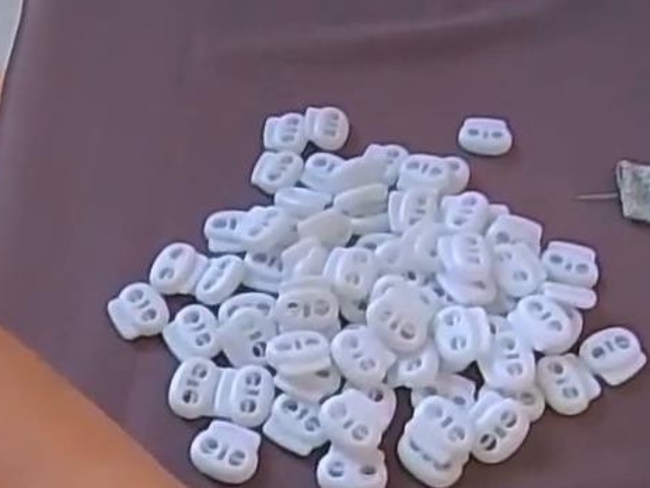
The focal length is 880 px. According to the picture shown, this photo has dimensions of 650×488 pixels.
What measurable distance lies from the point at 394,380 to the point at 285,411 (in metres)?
0.039

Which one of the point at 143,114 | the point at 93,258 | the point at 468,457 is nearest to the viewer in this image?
the point at 468,457

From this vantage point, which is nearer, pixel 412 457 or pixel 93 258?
pixel 412 457

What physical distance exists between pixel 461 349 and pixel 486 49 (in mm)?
181

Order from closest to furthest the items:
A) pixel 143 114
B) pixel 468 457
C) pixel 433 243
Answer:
1. pixel 468 457
2. pixel 433 243
3. pixel 143 114

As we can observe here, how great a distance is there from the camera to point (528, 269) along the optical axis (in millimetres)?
325

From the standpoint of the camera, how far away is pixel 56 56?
0.487m

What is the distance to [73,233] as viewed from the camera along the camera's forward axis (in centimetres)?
55.2

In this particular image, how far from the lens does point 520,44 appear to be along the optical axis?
0.432 metres

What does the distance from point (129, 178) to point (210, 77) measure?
110 mm

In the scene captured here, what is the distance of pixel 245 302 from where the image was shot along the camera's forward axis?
326 millimetres

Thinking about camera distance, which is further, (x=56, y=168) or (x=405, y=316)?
(x=56, y=168)

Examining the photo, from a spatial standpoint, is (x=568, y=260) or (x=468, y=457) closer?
(x=468, y=457)

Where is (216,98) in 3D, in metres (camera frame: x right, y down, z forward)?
(-0.055, -0.074, 0.450)

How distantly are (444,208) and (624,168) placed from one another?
3.10 inches

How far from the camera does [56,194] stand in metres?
0.546

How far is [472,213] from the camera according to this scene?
34.4 centimetres

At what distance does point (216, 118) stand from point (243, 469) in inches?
8.77

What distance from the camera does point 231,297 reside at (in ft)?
1.076

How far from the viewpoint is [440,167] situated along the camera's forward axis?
1.181ft

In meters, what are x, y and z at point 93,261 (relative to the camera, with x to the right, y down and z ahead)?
(-0.145, 0.011, 0.557)

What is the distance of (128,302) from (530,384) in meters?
0.148

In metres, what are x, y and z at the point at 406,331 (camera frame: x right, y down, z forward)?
(0.028, 0.030, 0.306)
